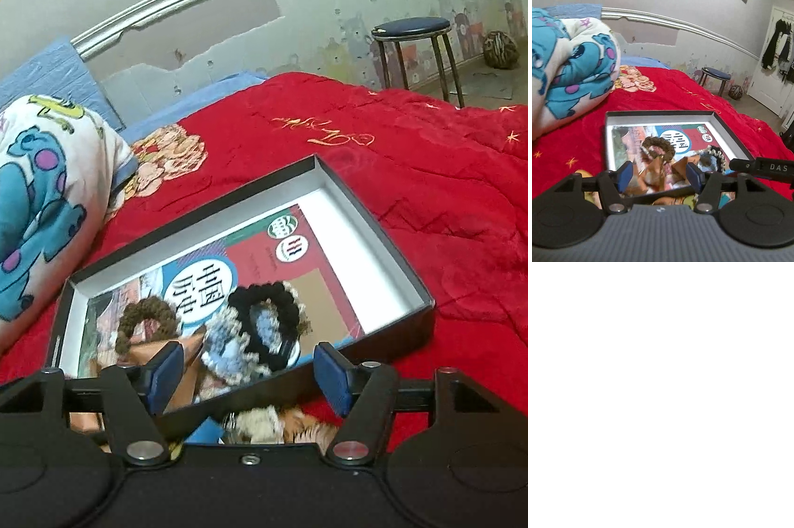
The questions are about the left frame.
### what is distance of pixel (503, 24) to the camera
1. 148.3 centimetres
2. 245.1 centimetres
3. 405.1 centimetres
1

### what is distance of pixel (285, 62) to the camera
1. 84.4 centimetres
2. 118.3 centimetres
2

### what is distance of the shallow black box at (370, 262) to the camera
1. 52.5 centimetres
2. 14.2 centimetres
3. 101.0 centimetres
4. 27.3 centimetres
4

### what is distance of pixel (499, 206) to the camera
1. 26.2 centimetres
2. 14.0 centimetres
1

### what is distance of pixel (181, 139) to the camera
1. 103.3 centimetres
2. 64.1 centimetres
2

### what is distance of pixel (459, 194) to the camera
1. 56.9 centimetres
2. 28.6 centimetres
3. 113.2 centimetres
2

